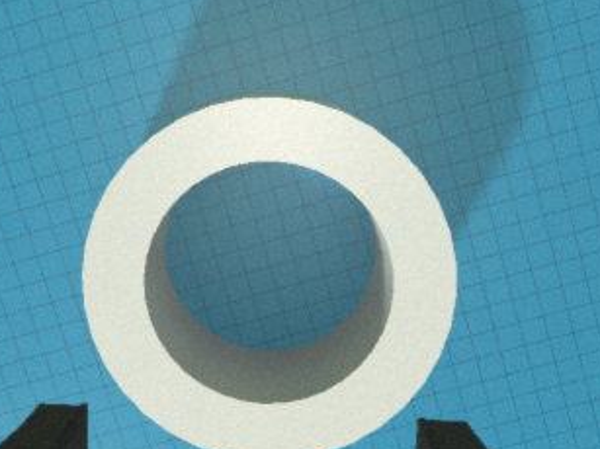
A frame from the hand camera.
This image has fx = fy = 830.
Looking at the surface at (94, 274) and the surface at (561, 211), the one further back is the surface at (561, 211).
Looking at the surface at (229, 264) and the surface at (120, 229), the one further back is the surface at (229, 264).
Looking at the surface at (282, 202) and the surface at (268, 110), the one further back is the surface at (282, 202).
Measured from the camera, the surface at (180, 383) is 10.2 in away.
